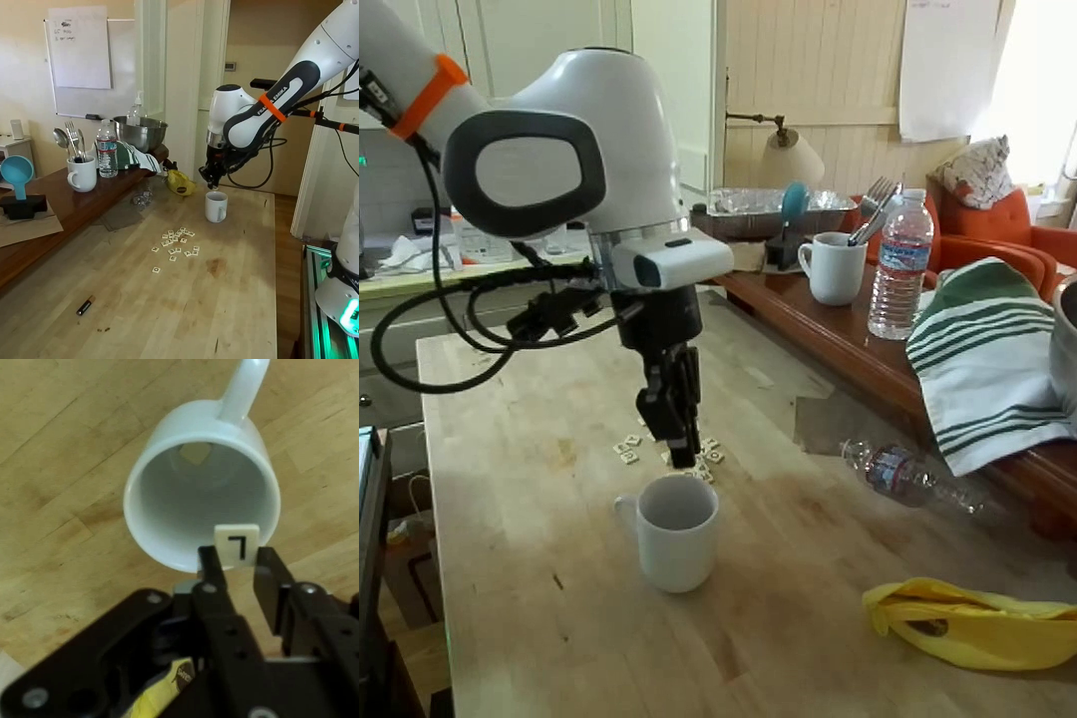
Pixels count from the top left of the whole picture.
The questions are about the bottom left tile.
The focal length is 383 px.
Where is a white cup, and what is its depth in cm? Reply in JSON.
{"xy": [202, 496], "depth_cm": 28.6}
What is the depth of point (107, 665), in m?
0.094
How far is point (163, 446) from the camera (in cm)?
18.7
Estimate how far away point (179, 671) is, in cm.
37.5
